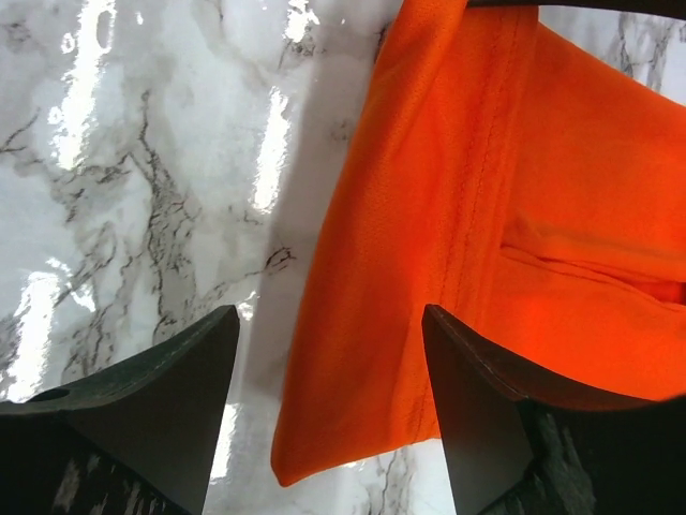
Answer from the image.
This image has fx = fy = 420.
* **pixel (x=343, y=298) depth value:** 0.145 m
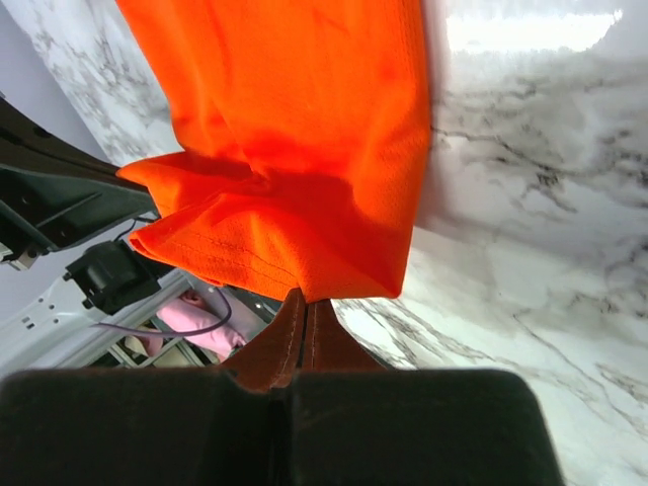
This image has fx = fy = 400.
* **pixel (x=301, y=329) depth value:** 0.102 m
